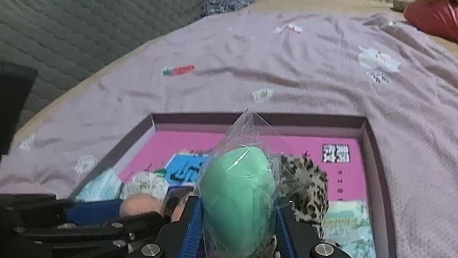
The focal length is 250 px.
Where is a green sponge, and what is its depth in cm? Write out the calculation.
Pixel: (236, 185)
Edges: (204, 209), (272, 196)
Size in the image = √((272 - 204)² + (209 - 196)²) = 69 px
Actual size ≈ 3.4 cm
Depth = focal length × actual size / size in the image = 250 × 3.4 / 69 = 12.3 cm
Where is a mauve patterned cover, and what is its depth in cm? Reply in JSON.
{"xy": [449, 142], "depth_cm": 22.2}
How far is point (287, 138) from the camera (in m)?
0.295
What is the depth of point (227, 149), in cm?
13.1
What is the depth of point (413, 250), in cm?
14.6
